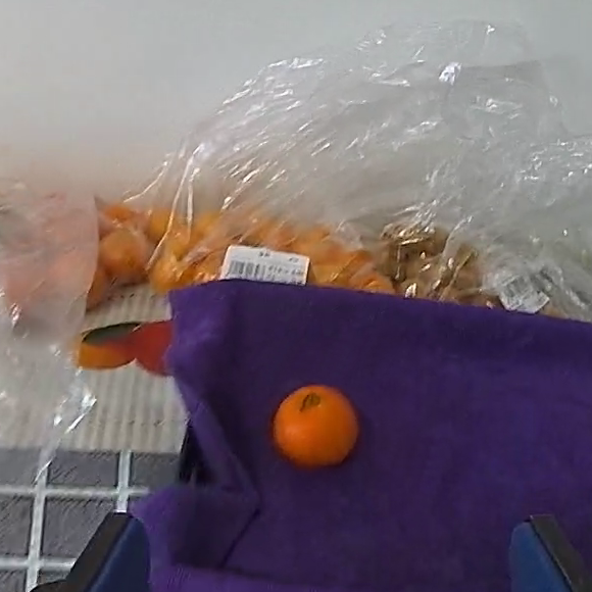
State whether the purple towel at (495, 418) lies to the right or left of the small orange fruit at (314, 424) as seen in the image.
right

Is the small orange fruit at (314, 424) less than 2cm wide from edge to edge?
no

